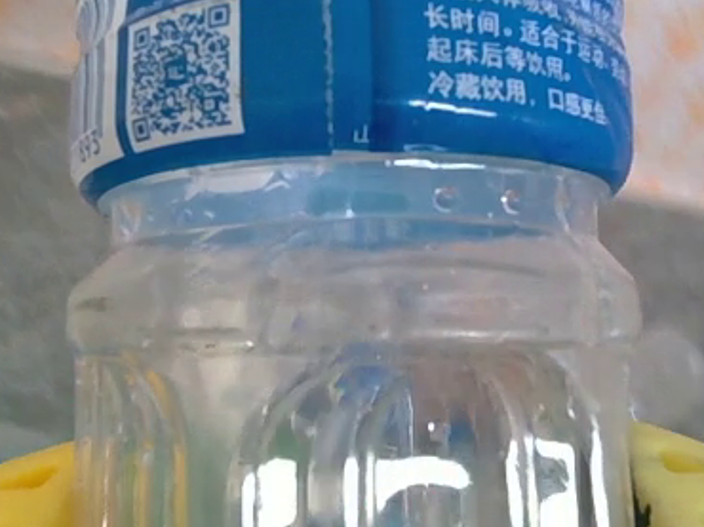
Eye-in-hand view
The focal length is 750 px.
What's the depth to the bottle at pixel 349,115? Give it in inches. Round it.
Close to 2in.
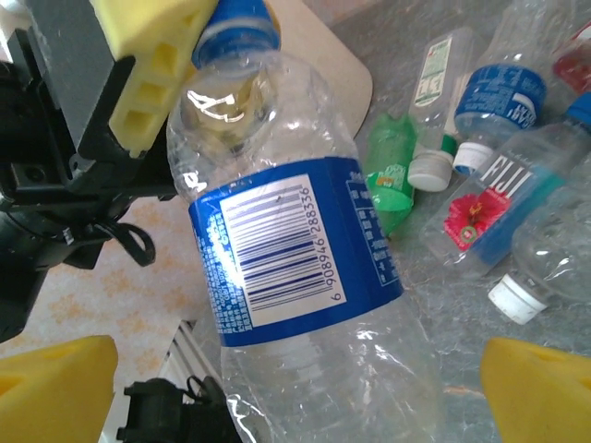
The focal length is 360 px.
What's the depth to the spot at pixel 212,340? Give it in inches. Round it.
Close to 25in.
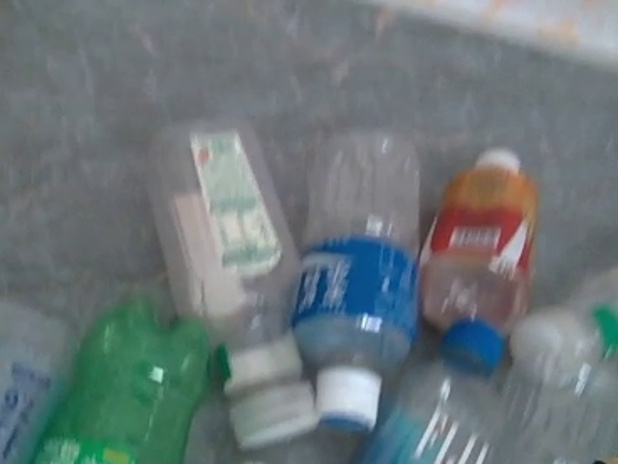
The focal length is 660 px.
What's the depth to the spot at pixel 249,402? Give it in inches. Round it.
Close to 12in.
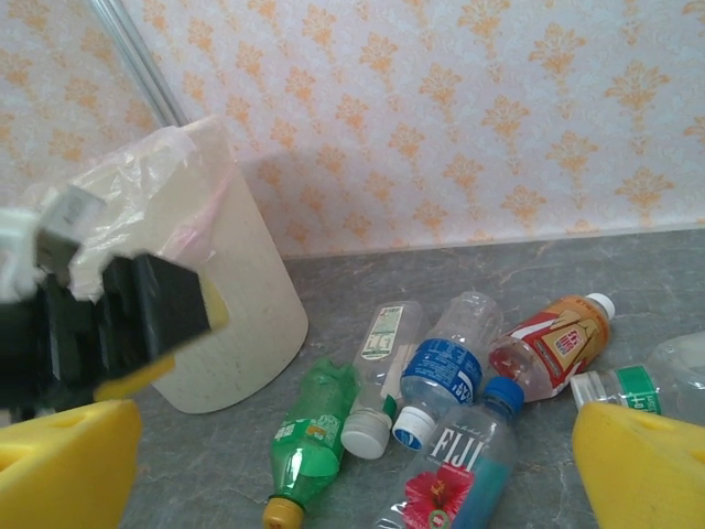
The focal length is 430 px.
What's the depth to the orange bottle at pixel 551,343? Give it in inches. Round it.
Close to 13in.
